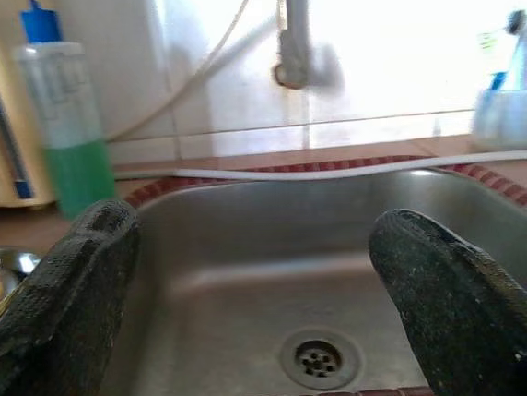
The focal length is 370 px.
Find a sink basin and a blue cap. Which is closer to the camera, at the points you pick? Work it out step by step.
Sink basin: pixel (257, 296), depth ≈ 47.4 cm
Blue cap: pixel (40, 22), depth ≈ 31.0 cm
Comparison: 31.0 < 47.4
Closer to the camera: blue cap
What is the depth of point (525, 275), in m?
0.34
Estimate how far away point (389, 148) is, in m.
0.50
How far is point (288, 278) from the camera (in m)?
0.49
